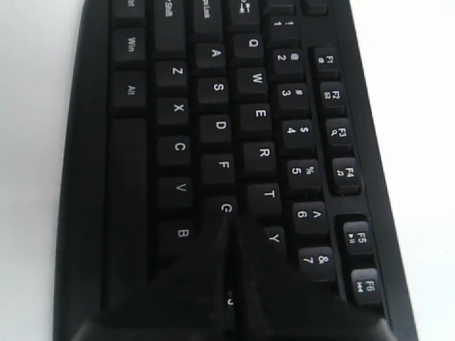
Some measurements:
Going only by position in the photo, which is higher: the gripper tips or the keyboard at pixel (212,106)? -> the keyboard at pixel (212,106)
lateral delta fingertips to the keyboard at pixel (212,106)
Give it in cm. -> left: 0.8cm
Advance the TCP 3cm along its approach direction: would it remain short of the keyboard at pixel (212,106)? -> yep
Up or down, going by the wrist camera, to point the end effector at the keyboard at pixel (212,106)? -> up
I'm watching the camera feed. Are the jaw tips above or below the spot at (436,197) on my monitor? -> below
